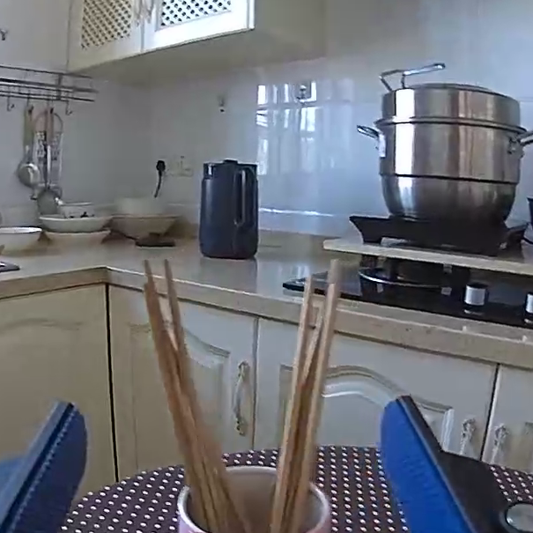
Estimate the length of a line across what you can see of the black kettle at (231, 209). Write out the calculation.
Physical size ≈ 14.0 cm
Opposite edges: (200, 209), (257, 209)
Size in pixels = 257 - 200 = 57 px
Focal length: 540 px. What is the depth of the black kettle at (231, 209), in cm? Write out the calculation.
Depth = focal length · physical size / size in pixels = 540 · 14.0 / 57 = 132.6 cm
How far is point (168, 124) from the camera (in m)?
1.839
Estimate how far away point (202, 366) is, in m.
1.034
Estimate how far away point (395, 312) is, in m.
0.802
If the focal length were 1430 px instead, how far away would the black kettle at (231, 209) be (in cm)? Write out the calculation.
Depth = focal length · physical size / size in pixels = 1430 · 14.0 / 57 = 351.2 cm
